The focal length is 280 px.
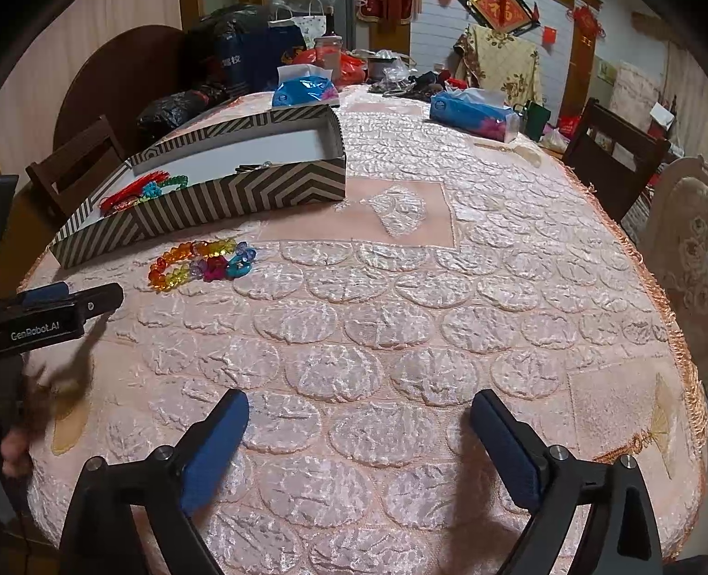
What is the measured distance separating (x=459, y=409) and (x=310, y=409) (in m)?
0.064

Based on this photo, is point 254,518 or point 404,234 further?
point 404,234

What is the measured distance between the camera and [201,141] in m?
0.336

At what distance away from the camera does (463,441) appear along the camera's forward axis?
97mm

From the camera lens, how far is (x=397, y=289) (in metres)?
0.153

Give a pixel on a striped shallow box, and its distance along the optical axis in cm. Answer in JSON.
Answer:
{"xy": [244, 192], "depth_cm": 19.3}

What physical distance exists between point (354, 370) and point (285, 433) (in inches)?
1.60

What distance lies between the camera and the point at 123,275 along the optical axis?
0.174m

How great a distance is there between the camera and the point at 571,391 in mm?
106

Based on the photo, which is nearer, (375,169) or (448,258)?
(448,258)

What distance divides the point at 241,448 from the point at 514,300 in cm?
16.1

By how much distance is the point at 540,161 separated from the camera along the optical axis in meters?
0.311

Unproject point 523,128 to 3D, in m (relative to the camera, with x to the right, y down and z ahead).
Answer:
(1.141, -1.123, 1.464)

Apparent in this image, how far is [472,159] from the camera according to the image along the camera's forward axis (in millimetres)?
292

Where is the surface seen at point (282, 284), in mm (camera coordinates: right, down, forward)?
(-41, -2, 157)

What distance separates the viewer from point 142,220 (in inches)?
7.31

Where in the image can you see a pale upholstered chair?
(688, 247)

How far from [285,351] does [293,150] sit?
10.18 inches

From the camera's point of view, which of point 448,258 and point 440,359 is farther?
point 448,258

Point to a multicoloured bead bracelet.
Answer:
(202, 265)
